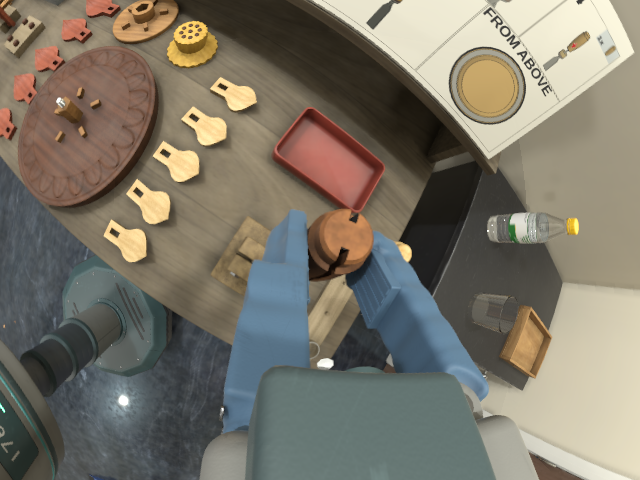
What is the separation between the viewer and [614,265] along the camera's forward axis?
458mm

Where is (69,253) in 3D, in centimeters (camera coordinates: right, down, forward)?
(-118.0, 6.4, 84.7)

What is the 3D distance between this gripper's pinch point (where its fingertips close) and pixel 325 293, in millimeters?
265

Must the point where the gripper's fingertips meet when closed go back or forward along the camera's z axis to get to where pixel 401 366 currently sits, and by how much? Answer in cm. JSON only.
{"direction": "back", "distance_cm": 5.3}

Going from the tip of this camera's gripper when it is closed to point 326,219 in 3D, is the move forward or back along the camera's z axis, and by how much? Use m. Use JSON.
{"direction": "back", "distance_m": 0.039}

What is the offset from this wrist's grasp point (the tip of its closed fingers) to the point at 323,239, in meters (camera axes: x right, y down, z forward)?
(0.012, 0.001, -0.042)

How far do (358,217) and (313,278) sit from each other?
5.8 centimetres

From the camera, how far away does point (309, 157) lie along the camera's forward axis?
15.79 inches

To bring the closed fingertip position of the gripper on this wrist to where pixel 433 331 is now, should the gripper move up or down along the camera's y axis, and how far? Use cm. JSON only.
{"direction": "down", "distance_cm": 3.6}

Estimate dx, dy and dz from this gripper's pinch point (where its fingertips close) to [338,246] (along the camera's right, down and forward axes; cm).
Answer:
(1.8, 0.4, -4.2)

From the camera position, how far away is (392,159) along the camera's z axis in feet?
1.50

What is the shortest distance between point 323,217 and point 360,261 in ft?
0.09

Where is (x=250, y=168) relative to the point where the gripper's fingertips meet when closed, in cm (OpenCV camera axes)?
(-9.2, -10.5, 22.4)

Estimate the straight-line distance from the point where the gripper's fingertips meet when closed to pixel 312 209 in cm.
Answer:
26.0

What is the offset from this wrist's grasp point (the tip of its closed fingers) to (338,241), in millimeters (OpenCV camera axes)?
(19, 2, -41)

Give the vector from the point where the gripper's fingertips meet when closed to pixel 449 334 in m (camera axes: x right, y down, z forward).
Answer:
(0.060, 0.038, -0.062)

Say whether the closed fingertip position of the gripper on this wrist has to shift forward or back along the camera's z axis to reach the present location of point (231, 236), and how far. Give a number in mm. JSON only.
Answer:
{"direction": "forward", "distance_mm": 216}

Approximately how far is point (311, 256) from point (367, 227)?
0.03m

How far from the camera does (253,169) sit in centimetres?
37.6

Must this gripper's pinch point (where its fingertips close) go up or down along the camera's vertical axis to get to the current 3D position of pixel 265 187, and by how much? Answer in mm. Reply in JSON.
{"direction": "up", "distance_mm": 76}
